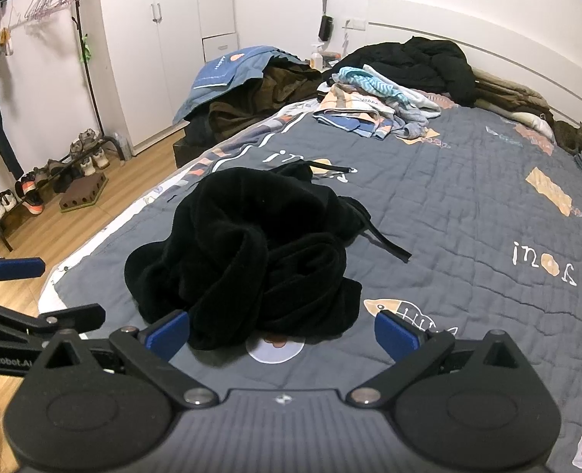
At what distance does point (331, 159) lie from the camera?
639 mm

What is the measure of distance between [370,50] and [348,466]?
1.71 m

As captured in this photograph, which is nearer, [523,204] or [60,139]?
[523,204]

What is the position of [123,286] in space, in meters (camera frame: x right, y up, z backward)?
(-0.264, -0.078, -0.388)

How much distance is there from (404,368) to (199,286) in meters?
0.27

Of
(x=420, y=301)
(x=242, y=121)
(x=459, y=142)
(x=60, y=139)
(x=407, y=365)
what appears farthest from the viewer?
(x=60, y=139)

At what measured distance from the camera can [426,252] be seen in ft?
1.42

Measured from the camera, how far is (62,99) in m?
1.29

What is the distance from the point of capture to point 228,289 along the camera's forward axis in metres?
0.29

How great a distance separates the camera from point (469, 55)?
3.807 ft

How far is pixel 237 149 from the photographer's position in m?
0.69

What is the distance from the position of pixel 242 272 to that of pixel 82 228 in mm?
1427

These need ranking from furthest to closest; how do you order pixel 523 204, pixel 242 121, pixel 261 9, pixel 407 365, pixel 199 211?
pixel 261 9 → pixel 242 121 → pixel 523 204 → pixel 199 211 → pixel 407 365

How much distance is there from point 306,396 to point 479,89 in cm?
154.2

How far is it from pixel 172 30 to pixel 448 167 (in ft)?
6.26

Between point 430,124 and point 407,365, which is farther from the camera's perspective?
point 430,124

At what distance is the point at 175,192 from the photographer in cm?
55.7

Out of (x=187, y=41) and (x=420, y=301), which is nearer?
(x=420, y=301)

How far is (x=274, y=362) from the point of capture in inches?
12.29

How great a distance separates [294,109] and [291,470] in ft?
3.27

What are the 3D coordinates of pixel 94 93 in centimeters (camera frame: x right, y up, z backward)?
(-133.9, 100.0, -143.0)

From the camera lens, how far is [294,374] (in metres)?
0.30

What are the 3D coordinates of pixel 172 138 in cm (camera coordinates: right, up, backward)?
(-85.5, 71.7, -186.5)
